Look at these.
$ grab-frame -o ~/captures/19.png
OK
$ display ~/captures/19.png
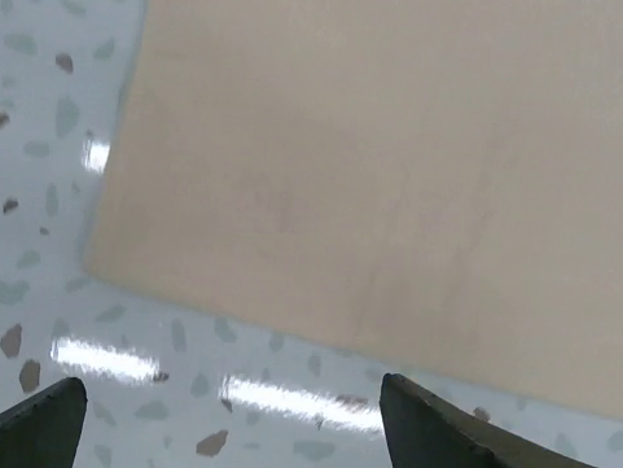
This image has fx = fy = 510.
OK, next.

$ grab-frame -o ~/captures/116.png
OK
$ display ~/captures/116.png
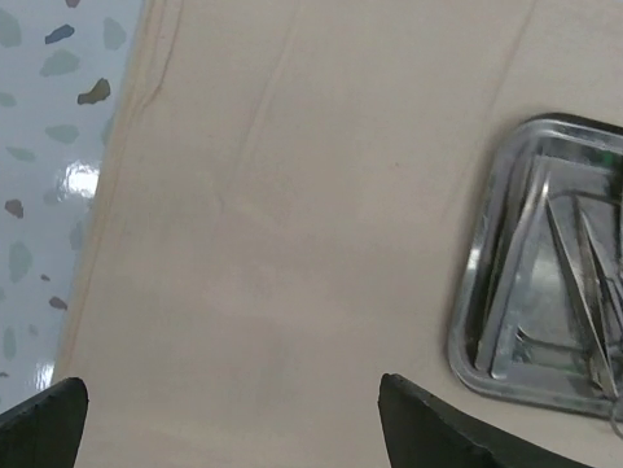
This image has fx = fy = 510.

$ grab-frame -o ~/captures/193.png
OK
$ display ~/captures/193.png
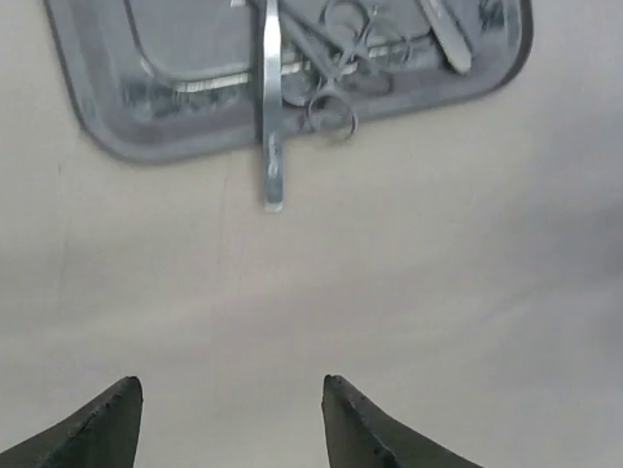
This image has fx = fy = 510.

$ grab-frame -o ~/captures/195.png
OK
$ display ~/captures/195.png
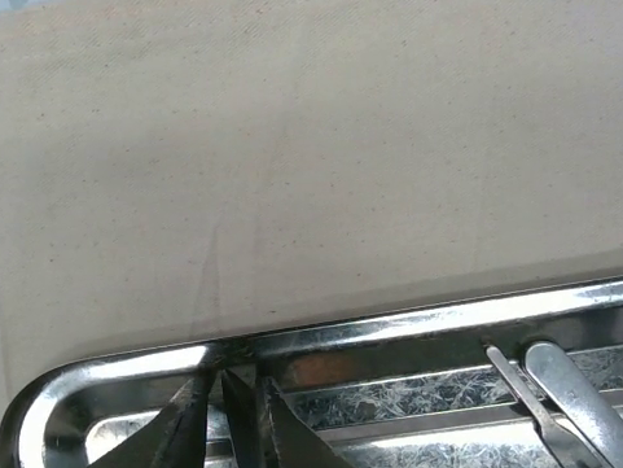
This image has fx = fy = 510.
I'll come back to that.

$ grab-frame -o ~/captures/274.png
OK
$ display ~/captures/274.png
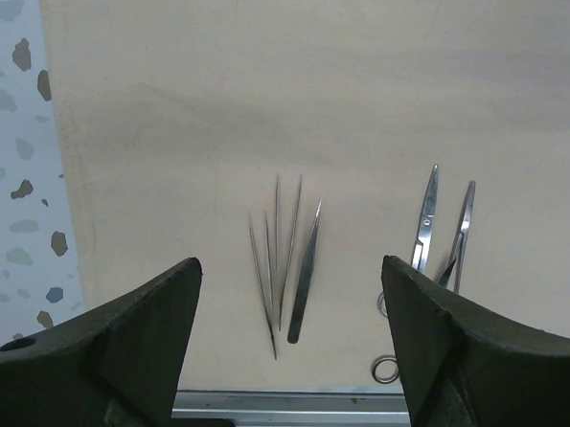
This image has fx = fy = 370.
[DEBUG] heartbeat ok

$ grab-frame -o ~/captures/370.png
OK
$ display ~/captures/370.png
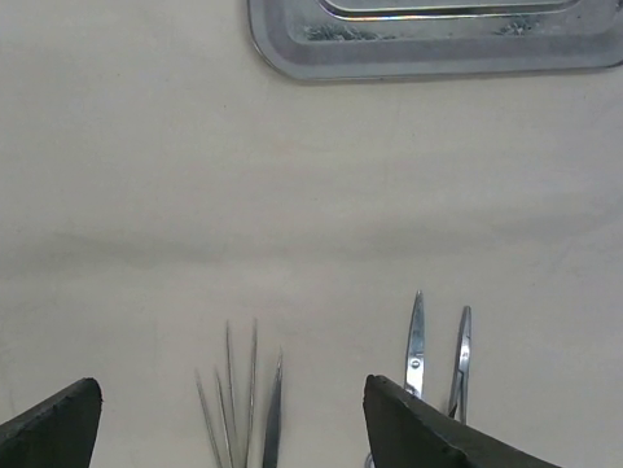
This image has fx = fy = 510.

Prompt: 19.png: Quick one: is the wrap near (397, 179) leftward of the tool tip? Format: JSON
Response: {"result": false}

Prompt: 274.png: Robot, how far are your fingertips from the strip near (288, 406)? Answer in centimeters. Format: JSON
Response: {"result_cm": 25.8}

